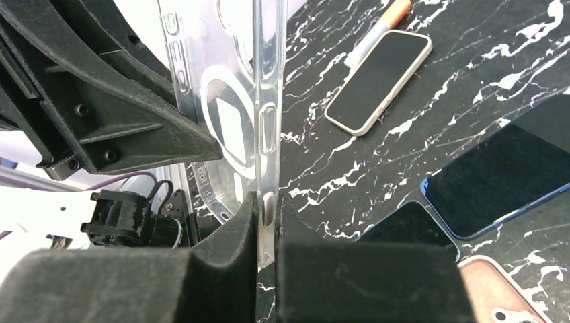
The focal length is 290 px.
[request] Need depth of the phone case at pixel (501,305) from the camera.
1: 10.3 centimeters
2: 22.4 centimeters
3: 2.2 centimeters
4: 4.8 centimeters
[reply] 2: 22.4 centimeters
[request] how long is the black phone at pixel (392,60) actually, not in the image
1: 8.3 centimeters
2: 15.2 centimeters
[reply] 2: 15.2 centimeters
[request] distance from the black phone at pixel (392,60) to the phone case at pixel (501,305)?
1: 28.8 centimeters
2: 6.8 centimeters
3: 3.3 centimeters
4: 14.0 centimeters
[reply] 1: 28.8 centimeters
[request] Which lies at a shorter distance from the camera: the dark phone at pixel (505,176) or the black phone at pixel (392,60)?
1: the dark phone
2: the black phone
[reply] 1: the dark phone
